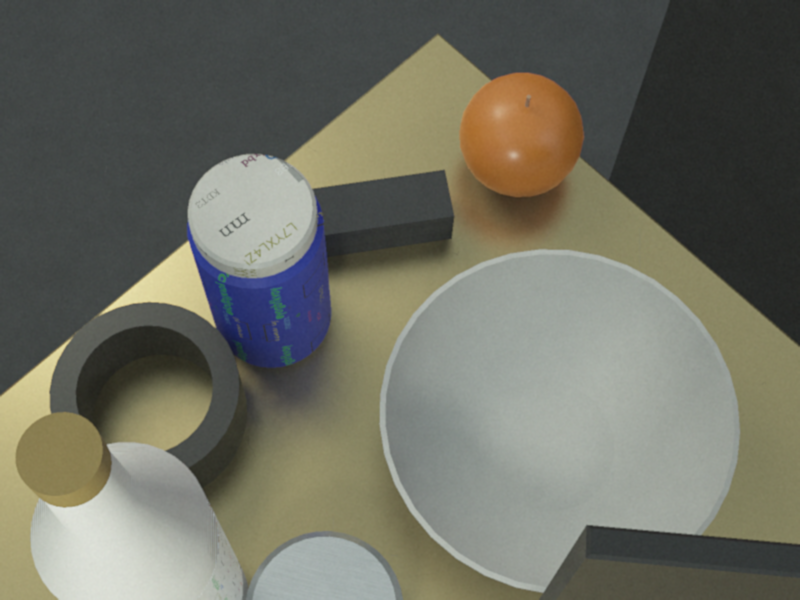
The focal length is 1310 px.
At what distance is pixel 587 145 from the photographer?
178.0 centimetres

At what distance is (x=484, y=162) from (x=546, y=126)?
0.141 feet

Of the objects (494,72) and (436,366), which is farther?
(494,72)

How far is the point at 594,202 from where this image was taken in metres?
0.831

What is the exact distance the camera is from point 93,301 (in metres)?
1.682

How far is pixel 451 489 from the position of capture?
74.4 cm

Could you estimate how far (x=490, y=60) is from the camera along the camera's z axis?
72.04 inches

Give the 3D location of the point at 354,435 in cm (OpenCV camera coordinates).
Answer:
(-2.7, 8.0, 77.0)

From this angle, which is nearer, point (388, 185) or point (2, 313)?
point (388, 185)

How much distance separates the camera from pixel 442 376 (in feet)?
2.504

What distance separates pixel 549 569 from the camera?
71.4cm

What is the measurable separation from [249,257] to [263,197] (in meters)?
0.034

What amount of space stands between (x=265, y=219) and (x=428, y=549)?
0.713ft

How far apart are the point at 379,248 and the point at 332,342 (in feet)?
0.223

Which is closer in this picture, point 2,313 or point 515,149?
point 515,149

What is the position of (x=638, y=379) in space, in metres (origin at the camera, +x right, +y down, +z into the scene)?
(0.140, 0.047, 0.770)

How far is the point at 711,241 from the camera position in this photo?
151.2cm
